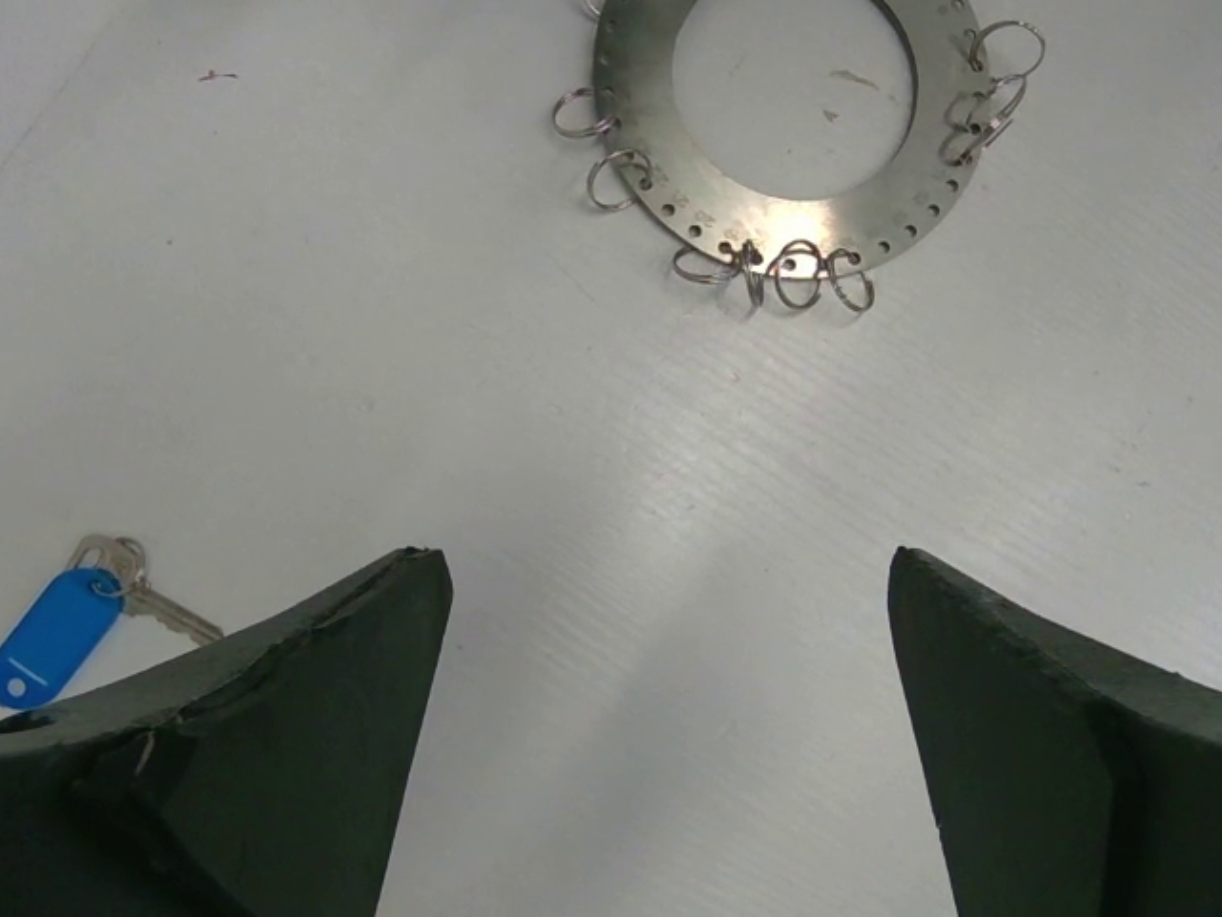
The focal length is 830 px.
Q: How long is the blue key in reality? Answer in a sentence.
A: The longest visible dimension of the blue key is 5.1 cm.
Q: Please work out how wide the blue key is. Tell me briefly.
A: The true width of the blue key is 2.2 cm.
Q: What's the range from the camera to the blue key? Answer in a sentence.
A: The distance from the camera to the blue key comes out to 25.3 cm.
